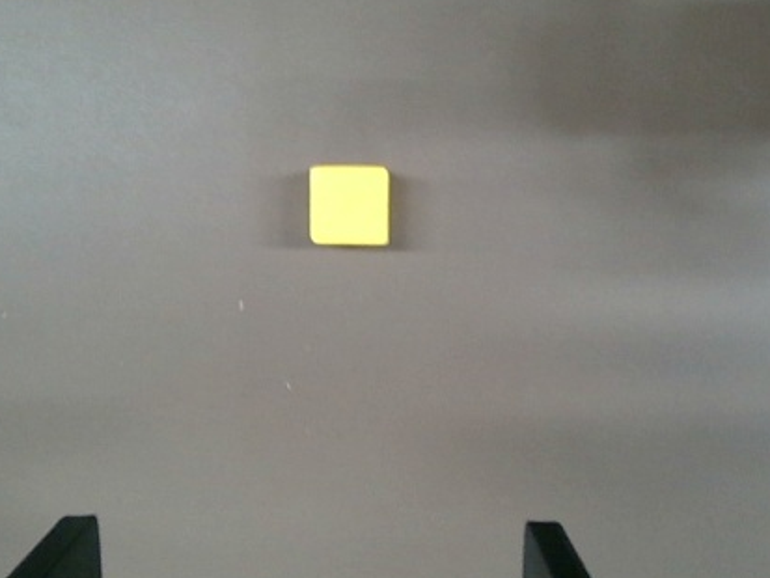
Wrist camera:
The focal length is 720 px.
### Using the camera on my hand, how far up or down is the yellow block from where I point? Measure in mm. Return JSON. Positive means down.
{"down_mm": -77}

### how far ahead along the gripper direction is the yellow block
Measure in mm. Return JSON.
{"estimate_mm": 312}

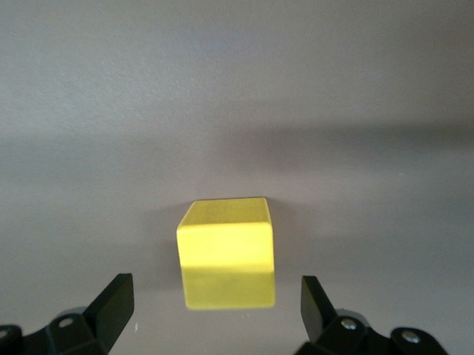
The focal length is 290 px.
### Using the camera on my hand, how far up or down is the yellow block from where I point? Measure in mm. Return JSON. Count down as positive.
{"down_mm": -32}

